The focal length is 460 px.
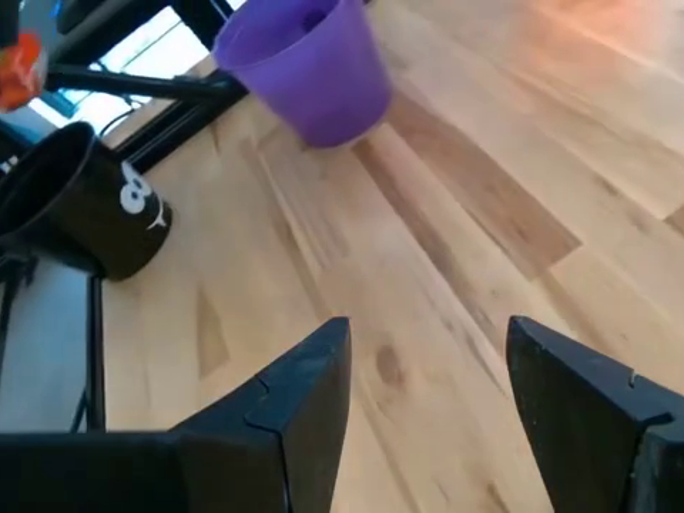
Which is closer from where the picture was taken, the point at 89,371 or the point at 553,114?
the point at 553,114

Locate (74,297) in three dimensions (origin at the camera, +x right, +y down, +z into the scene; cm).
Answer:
(-30.7, 4.7, 56.8)

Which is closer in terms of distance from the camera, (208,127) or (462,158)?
(462,158)

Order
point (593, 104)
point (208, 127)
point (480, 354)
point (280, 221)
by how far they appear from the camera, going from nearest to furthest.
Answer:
point (480, 354) → point (593, 104) → point (280, 221) → point (208, 127)

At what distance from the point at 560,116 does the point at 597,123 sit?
0.099 feet

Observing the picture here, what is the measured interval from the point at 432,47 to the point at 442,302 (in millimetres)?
297

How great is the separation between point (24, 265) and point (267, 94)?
0.47 meters

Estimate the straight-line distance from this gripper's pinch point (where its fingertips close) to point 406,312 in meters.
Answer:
0.23

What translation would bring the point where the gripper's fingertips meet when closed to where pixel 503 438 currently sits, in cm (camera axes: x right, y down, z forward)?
(7.0, 8.6, 14.9)

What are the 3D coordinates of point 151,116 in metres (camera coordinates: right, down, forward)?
(-0.274, -0.204, 0.703)

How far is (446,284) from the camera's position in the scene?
12.85 inches

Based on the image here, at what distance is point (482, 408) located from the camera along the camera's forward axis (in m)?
0.27

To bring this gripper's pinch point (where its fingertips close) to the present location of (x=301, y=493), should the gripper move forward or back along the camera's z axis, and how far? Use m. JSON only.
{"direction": "back", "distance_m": 0.039}

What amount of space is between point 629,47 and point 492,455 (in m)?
0.33

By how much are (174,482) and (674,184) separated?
33.7 centimetres

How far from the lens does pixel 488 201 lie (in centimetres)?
34.3

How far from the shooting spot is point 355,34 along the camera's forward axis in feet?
1.30

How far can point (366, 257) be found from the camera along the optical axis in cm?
37.6

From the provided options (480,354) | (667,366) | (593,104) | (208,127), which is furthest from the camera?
(208,127)

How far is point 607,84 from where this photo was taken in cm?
34.1

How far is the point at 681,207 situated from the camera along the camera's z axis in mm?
267

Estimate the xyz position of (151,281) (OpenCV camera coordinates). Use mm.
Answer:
(-198, 26, 508)

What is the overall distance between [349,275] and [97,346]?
0.29 metres

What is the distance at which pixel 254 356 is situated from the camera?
38.3cm

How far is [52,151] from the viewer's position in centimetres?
53.6

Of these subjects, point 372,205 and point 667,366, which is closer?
point 667,366

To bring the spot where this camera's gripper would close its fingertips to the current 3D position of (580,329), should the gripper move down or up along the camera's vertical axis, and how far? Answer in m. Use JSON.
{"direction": "down", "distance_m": 0.026}
